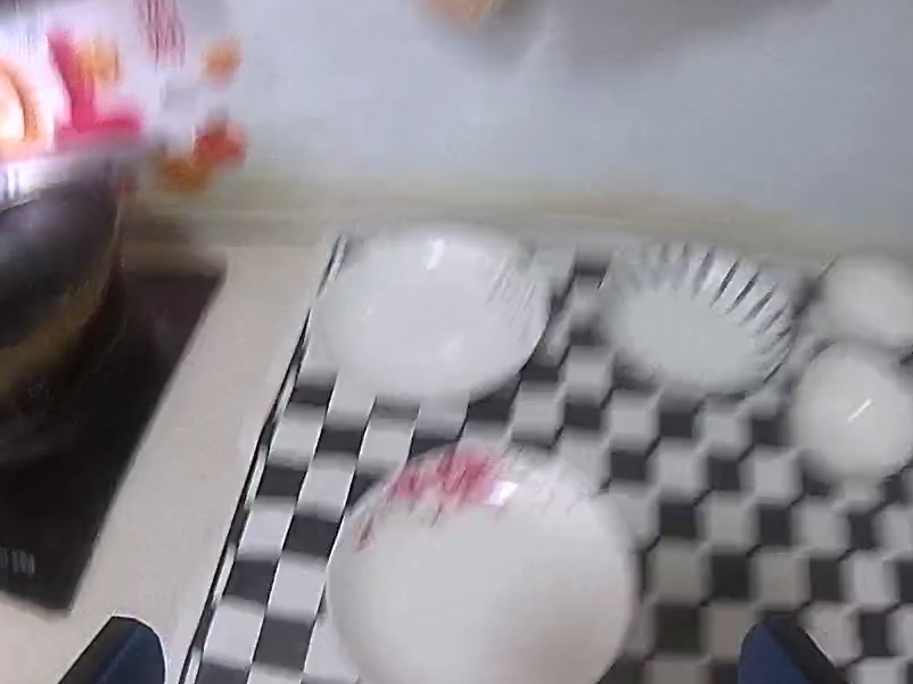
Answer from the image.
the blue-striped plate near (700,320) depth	61.6 cm.
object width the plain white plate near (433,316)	20.2 cm.
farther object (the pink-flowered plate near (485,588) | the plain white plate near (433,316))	The plain white plate.
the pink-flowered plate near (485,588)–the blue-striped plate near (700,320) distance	32.5 cm.
